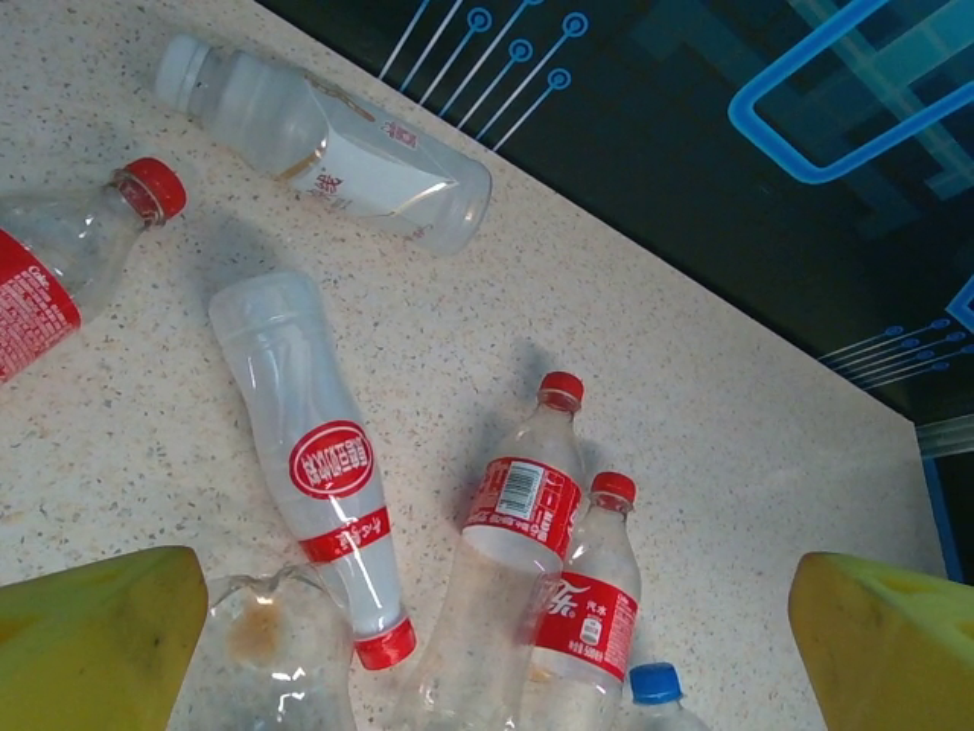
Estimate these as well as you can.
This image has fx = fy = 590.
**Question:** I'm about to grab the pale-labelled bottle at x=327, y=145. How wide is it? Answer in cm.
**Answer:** The pale-labelled bottle at x=327, y=145: about 6.2 centimeters.

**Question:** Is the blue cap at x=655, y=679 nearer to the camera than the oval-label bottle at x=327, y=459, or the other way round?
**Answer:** I'd say the oval-label bottle.

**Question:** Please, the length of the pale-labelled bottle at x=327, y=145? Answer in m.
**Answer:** Around 0.197 meters long.

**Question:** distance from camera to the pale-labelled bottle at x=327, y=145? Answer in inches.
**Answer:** The pale-labelled bottle at x=327, y=145 sits about 13.3 inches away.

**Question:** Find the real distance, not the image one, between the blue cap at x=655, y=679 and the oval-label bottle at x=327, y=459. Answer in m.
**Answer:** Close to 0.252 meters.

